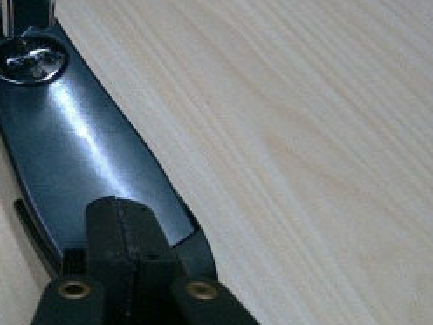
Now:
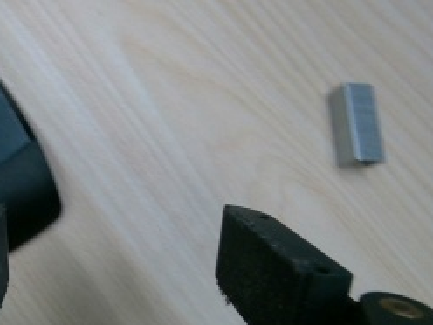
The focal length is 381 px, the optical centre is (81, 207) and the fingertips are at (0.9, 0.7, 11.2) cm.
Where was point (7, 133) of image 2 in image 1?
[173, 220]
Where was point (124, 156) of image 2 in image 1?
[274, 256]
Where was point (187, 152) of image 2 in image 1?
[339, 261]
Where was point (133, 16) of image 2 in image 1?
[275, 115]
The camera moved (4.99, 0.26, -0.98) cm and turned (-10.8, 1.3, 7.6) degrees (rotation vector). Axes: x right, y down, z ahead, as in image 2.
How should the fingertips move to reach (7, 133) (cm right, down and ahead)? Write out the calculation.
Same point in image 1: (173, 220)
Lens distortion: small
Corrected for the turn = (173, 220) rotated by (10.8, -1.3, -7.6) degrees = (161, 136)
Disparity in x = 161 − 7 = 154 px
Pixels from centre = 161 − 81 = 80 px
Depth = (focal length × move right − pixels from centre × move ahead) / disparity = (381 × 4.99 − 80 × (-0.98)) / 154 = (1901.19 − (-78.4)) / 154 = 1979.59 / 154 = 12.9 cm
Right of the camera = (x − centre x) × depth / focal length = (7 − 81) × 12.9 / 381 = -2.5 cm
Down from the camera = (y − centre y) × depth / focal length = (133 − 207) × 12.9 / 381 = -2.5 cm
From the fingertips = (right, down, depth) − fingertips = (-2.5, -2.5, 12.9) − (0.9, 0.7, 11.2) = (-3.4, -3.2, 1.7) cm
Would closing now pinch that exact spot? no
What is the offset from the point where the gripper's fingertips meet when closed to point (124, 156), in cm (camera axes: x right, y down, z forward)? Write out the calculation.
Same point in image 1: (274, 256)
Lens distortion: small
Corrected for the turn = (274, 256) rotated by (10.8, -1.3, -7.6) degrees = (263, 159)
Disparity in x = 263 − 124 = 139 px
Pixels from centre = 263 − 81 = 182 px
Depth = (focal length × move right − pixels from centre × move ahead) / disparity = (381 × 4.99 − 182 × (-0.98)) / 139 = (1901.19 − (-178.36)) / 139 = 2079.55 / 139 = 15.0 cm
Right of the camera = (x − centre x) × depth / focal length = (124 − 81) × 15.0 / 381 = 1.7 cm
Down from the camera = (y − centre y) × depth / focal length = (156 − 207) × 15.0 / 381 = -2.0 cm
From the fingertips = (right, down, depth) − fingertips = (1.7, -2.0, 15.0) − (0.9, 0.7, 11.2) = (0.8, -2.7, 3.8) cm
Would closing now pinch that exact spot? no
